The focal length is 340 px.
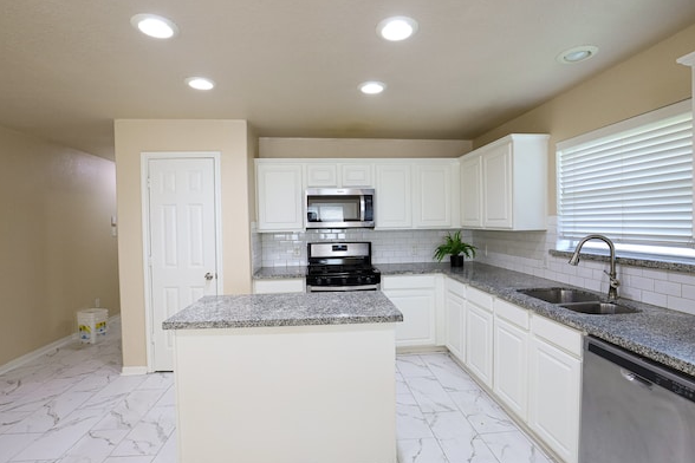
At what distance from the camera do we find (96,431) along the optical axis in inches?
95.9

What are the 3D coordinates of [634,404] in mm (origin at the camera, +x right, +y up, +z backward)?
(1197, -722, -1405)

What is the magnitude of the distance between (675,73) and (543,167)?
1.09 meters

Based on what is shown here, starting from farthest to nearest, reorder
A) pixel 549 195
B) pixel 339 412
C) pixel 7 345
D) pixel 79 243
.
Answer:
1. pixel 79 243
2. pixel 7 345
3. pixel 549 195
4. pixel 339 412

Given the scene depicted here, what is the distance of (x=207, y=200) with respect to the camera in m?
3.33

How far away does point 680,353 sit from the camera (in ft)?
4.15

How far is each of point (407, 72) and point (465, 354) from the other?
2.44 metres

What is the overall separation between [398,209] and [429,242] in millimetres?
697

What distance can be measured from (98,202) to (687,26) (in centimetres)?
630

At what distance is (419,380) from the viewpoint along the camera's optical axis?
3061 mm

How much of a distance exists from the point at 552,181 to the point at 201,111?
308cm

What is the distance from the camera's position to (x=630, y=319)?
1.69 metres

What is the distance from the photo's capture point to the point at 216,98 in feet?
8.96

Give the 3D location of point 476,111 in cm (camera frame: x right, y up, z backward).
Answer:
(121, 112, -315)

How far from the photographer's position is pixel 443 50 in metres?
1.97

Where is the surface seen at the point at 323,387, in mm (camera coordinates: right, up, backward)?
(-130, -851, -1872)

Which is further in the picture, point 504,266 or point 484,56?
point 504,266

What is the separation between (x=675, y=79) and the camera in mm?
1821

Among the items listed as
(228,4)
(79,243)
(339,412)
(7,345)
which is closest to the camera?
(228,4)

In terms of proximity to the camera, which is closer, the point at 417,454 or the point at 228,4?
the point at 228,4

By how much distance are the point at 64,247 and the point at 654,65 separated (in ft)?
19.4

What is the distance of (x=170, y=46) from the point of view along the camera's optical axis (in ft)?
6.29
